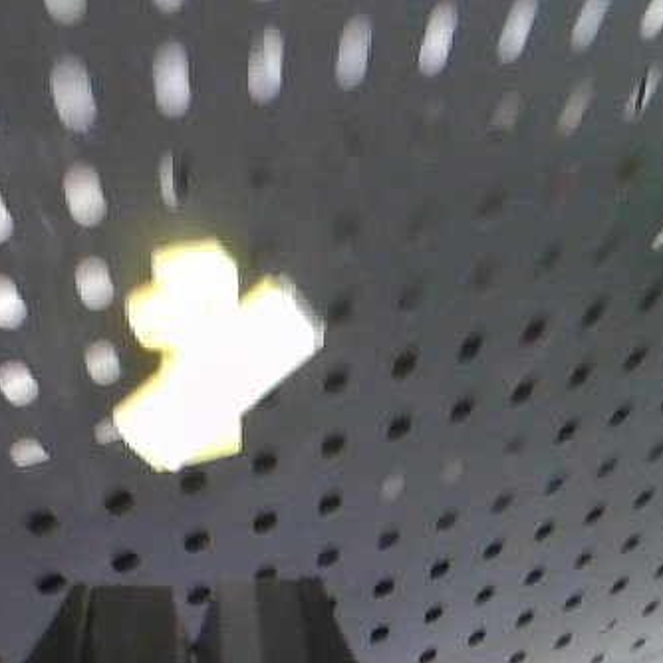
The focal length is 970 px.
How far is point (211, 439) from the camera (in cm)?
17.7
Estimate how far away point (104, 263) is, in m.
0.169
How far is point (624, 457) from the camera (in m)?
0.248
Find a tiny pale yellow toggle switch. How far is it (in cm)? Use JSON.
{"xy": [227, 348], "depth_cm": 17.0}
